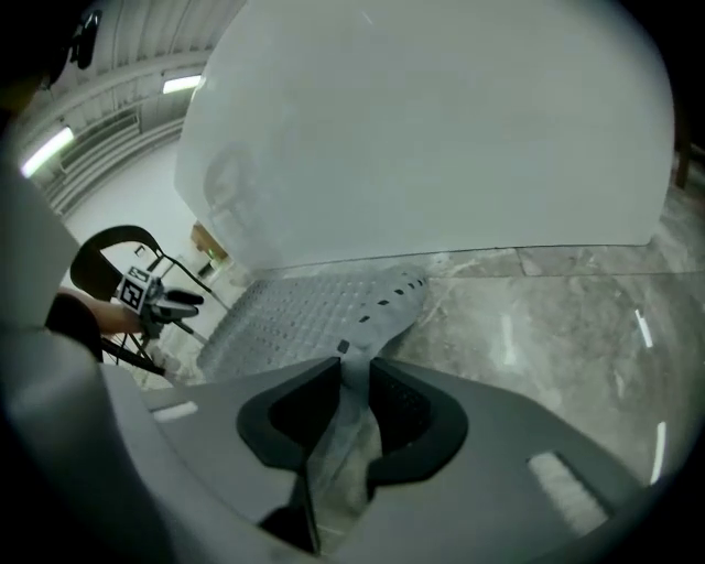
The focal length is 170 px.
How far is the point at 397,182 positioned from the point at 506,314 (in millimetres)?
226

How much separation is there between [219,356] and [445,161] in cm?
60.2

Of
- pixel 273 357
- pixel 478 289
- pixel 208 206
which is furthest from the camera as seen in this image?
pixel 208 206

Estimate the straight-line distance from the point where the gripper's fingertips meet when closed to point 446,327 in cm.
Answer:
14.1

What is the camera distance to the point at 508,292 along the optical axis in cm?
17.0

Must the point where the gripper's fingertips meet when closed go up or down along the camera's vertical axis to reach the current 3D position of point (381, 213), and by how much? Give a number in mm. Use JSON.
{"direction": "up", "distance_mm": 166}

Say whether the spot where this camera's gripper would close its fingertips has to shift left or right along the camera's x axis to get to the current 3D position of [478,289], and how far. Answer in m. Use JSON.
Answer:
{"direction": "right", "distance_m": 0.175}

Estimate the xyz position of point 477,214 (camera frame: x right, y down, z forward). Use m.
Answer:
(0.177, -0.095, 0.199)

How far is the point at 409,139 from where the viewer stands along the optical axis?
6.59 inches

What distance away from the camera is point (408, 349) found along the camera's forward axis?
185mm

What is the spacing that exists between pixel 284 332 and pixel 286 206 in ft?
0.866

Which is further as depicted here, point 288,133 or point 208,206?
point 208,206

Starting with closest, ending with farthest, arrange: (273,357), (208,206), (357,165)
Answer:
(357,165) < (273,357) < (208,206)

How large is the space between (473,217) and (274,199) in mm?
384

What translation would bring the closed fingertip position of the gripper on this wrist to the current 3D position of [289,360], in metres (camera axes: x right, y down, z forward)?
(-0.097, 0.076, 0.137)

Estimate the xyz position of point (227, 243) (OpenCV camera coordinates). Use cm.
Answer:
(-54.1, -15.6, 60.6)

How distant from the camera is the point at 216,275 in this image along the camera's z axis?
1131 mm

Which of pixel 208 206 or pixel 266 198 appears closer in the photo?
pixel 266 198

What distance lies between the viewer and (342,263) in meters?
0.390

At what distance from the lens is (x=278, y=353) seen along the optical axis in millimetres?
266

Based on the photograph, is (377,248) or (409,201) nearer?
(409,201)

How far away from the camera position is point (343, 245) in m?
0.357

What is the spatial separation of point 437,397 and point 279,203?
1.344 ft

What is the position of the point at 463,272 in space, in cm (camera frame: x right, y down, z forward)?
(16.4, -1.2, 22.6)

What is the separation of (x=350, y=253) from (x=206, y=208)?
0.583 m

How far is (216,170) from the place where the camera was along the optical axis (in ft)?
1.029

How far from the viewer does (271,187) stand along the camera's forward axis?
12.17 inches
